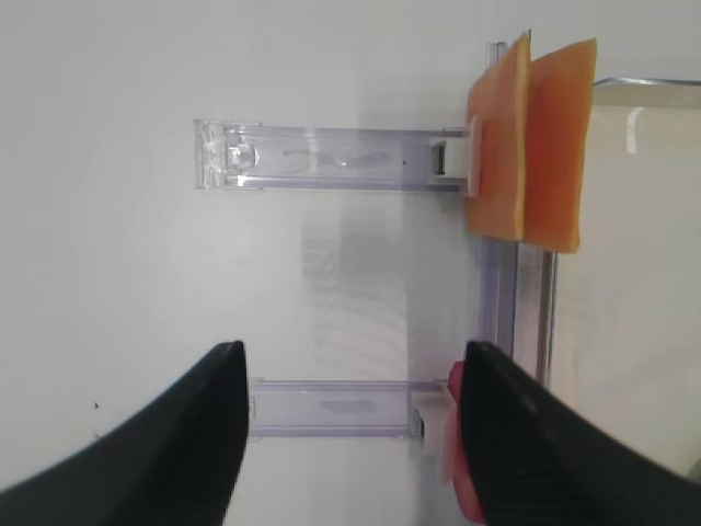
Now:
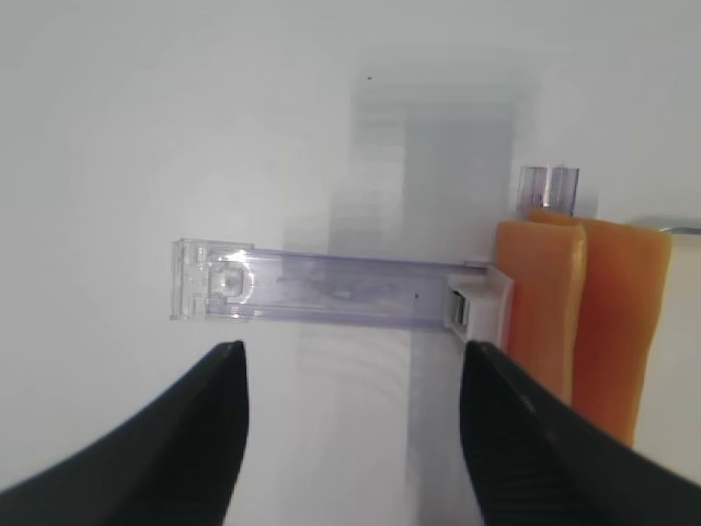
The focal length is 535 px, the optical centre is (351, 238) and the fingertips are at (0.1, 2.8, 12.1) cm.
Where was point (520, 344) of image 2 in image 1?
[488, 176]
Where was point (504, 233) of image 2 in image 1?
[473, 91]
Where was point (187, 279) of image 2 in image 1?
[207, 154]
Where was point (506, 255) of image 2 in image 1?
[475, 107]
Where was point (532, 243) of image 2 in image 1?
[492, 77]
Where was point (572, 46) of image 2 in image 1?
out of view
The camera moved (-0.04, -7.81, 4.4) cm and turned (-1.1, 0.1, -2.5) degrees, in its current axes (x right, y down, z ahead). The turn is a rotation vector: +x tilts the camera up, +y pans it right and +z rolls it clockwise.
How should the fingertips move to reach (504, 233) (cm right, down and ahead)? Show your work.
Same point in image 1: (473, 91)
Lens distortion: small
With the camera's turn undone = (473, 91) rotated by (1.1, -0.1, 2.5) degrees = (479, 85)
Shift in y = 85 − 233 = -148 px
Pixels from centre = 85 − 238 = -153 px
Depth = (focal length × move down − pixels from centre × move ahead) ÷ shift = (535 × (-7.81) − (-153) × 4.4) ÷ (-148) = (-4178.35 − (-673.2)) ÷ (-148) = -3505.15 ÷ (-148) = 23.7 cm
Right of the camera = (x − centre x) × depth ÷ focal length = (504 − 351) × 23.7 ÷ 535 = 6.8 cm
Down from the camera = (y − centre y) × depth ÷ focal length = (233 − 238) × 23.7 ÷ 535 = -0.2 cm
From the fingertips = (right, down, depth) − fingertips = (6.8, -0.2, 23.7) − (0.1, 2.8, 12.1) = (6.7, -3.0, 11.6) cm
Between the fingers? no
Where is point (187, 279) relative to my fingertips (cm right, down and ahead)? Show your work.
Same point in image 1: (207, 154)
Lens distortion: small
With the camera's turn undone = (207, 154) rotated by (1.1, -0.1, 2.5) degrees = (210, 137)
Shift in y = 137 − 279 = -142 px
Pixels from centre = 137 − 238 = -101 px
Depth = (focal length × move down − pixels from centre × move ahead) ÷ shift = (535 × (-7.81) − (-101) × 4.4) ÷ (-142) = (-4178.35 − (-444.4)) ÷ (-142) = -3733.95 ÷ (-142) = 26.3 cm
Right of the camera = (x − centre x) × depth ÷ focal length = (187 − 351) × 26.3 ÷ 535 = -8.1 cm
Down from the camera = (y − centre y) × depth ÷ focal length = (279 − 238) × 26.3 ÷ 535 = 2.0 cm
From the fingertips = (right, down, depth) − fingertips = (-8.1, 2.0, 26.3) − (0.1, 2.8, 12.1) = (-8.2, -0.8, 14.2) cm
Between the fingers? no
